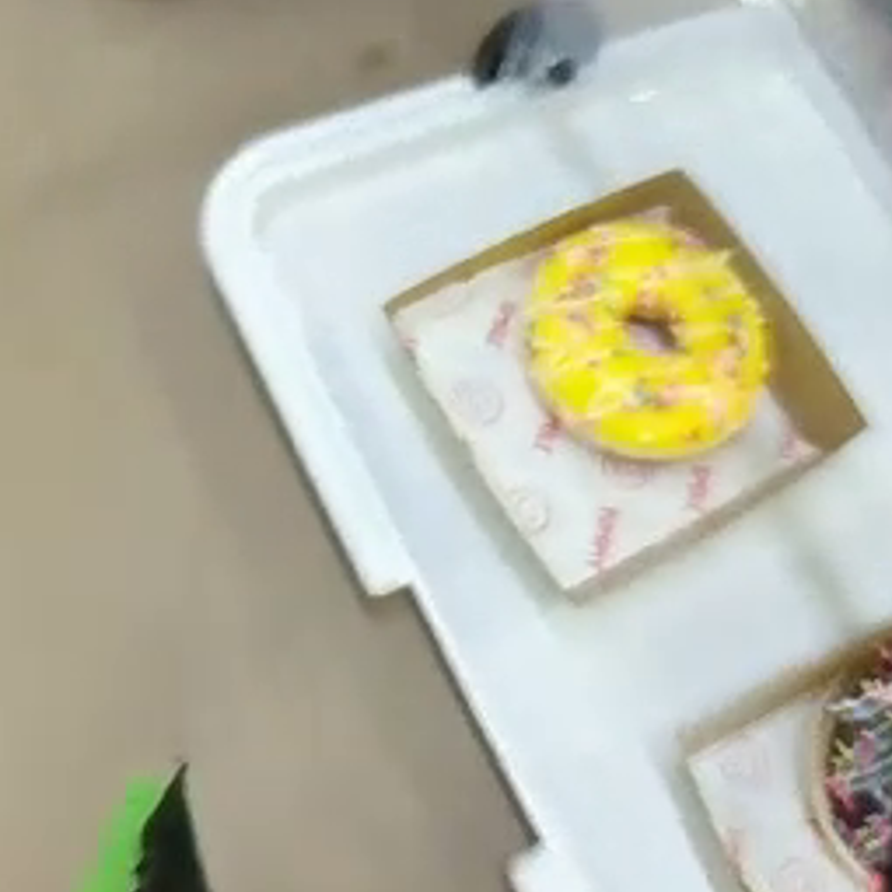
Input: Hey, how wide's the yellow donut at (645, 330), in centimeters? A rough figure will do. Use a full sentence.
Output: The yellow donut at (645, 330) is approximately 9 centimeters in width.
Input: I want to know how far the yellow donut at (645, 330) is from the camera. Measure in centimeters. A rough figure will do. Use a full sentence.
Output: From the viewpoint of this photo, the yellow donut at (645, 330) is 49 centimeters away.
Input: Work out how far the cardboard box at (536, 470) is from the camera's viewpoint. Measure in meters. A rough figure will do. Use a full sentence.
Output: Seen from the camera, the cardboard box at (536, 470) lies at a depth of 0.46 meters.
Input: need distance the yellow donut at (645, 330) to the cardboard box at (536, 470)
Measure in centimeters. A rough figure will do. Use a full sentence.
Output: The 3D distance between the yellow donut at (645, 330) and the cardboard box at (536, 470) comes to 7 centimeters.
